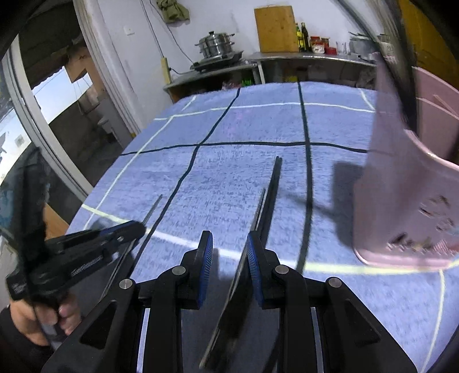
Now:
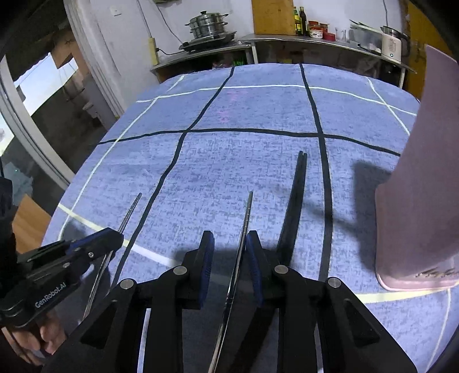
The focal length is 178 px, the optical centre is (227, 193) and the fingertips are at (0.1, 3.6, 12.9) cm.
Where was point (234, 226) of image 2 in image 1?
[234, 213]
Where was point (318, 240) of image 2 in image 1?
[300, 221]
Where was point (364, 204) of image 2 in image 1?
[342, 194]
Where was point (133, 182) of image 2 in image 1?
[155, 185]
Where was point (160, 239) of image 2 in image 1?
[177, 225]
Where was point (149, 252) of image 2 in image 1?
[167, 235]
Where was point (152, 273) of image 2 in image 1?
[169, 251]
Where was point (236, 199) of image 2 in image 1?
[237, 194]
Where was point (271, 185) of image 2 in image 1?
[264, 183]
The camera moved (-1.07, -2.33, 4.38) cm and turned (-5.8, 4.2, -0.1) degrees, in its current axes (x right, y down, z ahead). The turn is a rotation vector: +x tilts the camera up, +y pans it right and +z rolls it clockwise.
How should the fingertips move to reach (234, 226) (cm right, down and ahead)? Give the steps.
Same point in image 1: (234, 213)
Lens distortion: small
Corrected for the turn = (234, 213) rotated by (5.8, -4.2, 0.1) degrees = (221, 195)
Parallax in y = 195 - 226 = -31 px
Pixels from centre = 195 - 193 = 2 px
Depth = (focal length * move down - pixels from centre * move ahead) / parallax = (178 * (-2.33) - 2 * 4.38) / (-31) = (-414.74 - 8.76) / (-31) = -423.5 / (-31) = 13.7 cm
Right of the camera = (x - centre x) * depth / focal length = (234 - 227) * 13.7 / 178 = 0.5 cm
Down from the camera = (y - centre y) * depth / focal length = (226 - 193) * 13.7 / 178 = 2.5 cm
From the fingertips = (right, down, depth) - fingertips = (0.5, 2.5, 13.7) - (0.1, 3.6, 12.9) = (0.4, -1.1, 0.8) cm
Is that point where the fingertips would close? maybe
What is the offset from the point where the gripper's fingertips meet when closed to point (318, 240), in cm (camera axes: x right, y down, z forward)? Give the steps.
Same point in image 1: (300, 221)
Lens distortion: large, but it mostly cancels out here
Corrected for the turn = (300, 221) rotated by (5.8, -4.2, 0.1) degrees = (284, 202)
Parallax in y = 202 - 240 = -38 px
Pixels from centre = 202 - 193 = 9 px
Depth = (focal length * move down - pixels from centre * move ahead) / parallax = (178 * (-2.33) - 9 * 4.38) / (-38) = (-414.74 - 39.42) / (-38) = -454.16 / (-38) = 12.0 cm
Right of the camera ≈ 7.0 cm
Down from the camera ≈ 3.6 cm
From the fingertips = (right, down, depth) - fingertips = (7.0, 3.6, 12.0) - (0.1, 3.6, 12.9) = (6.9, 0.0, -0.9) cm
Is that point where the fingertips would close? no
